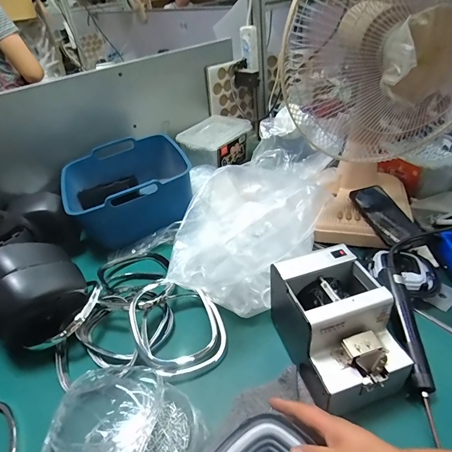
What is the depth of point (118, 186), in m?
0.77
